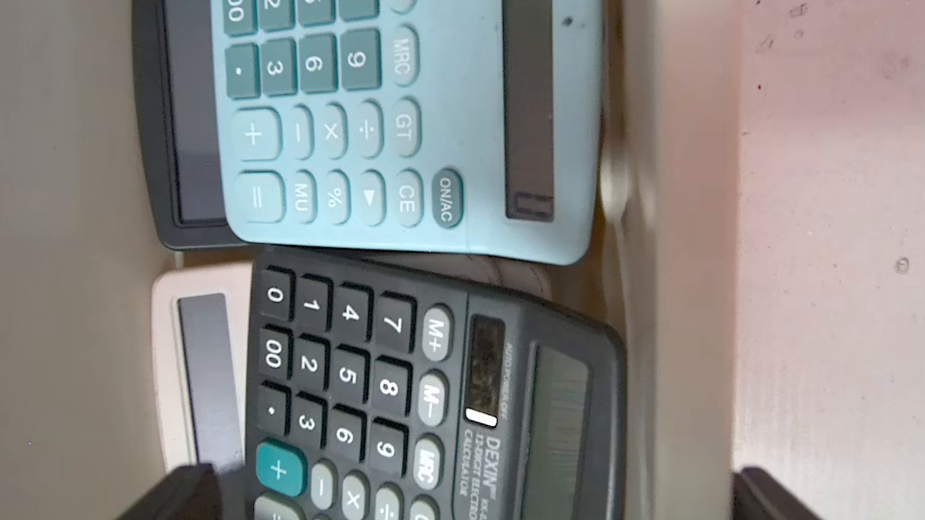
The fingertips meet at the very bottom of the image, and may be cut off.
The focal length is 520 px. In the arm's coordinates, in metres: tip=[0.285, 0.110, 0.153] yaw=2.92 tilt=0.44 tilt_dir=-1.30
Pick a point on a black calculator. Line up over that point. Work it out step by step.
Black calculator: at (402, 428)
Where the gripper would land: (525, 367)
Gap right in the image ≈ -0.043 m
Gap up in the image ≈ -0.027 m
Image right, in the arm's axes = (cos(yaw), sin(yaw)) = (cos(2.92), sin(2.92)) = (-0.976, 0.220)
Image up, in the arm's axes = (-sin(yaw), cos(yaw)) = (-0.220, -0.976)
Move = gap right × image right + gap up × image up = -0.043 × (-0.976, 0.220) + (-0.027) × (-0.220, -0.976) = (0.048, 0.017) m
New position = tip + move = (0.285, 0.110) + (0.048, 0.017) = (0.333, 0.127) m
Distance to move = √(0.048² + 0.017²) = 0.051 m
Lined up before the move (within 0.02 m)? 0.051 ≥ 0.02, so no
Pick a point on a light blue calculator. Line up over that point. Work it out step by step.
Light blue calculator: at (402, 49)
Where the gripper would land: (525, 367)
Gap right in the image ≈ -0.041 m
Gap up in the image ≈ 0.091 m
Image right, in the arm's axes = (cos(yaw), sin(yaw)) = (cos(2.92), sin(2.92)) = (-0.976, 0.220)
Image up, in the arm's axes = (-sin(yaw), cos(yaw)) = (-0.220, -0.976)
Move = gap right × image right + gap up × image up = -0.041 × (-0.976, 0.220) + 0.091 × (-0.220, -0.976) = (0.020, -0.098) m
New position = tip + move = (0.285, 0.110) + (0.020, -0.098) = (0.305, 0.012) m
Distance to move = √(0.020² + (-0.098)²) = 0.100 m
Lined up before the move (within 0.02 m)? 0.100 ≥ 0.02, so no
